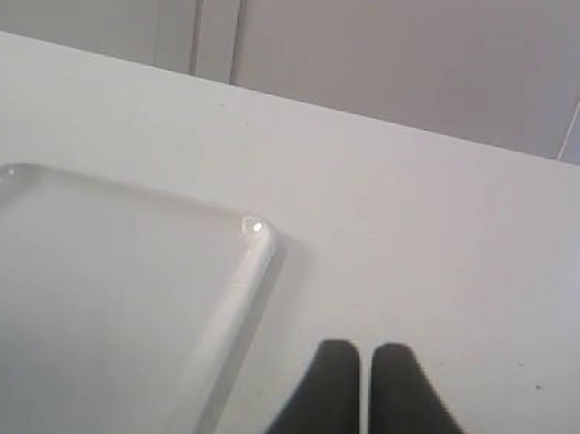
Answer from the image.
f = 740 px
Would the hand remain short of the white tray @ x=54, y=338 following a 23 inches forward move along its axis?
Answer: No.
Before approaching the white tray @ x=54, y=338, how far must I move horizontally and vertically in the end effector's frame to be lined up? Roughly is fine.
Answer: The in-plane displacement from the gripper axis to the white tray @ x=54, y=338 amounts to 6 inches to the left and 5 inches down.
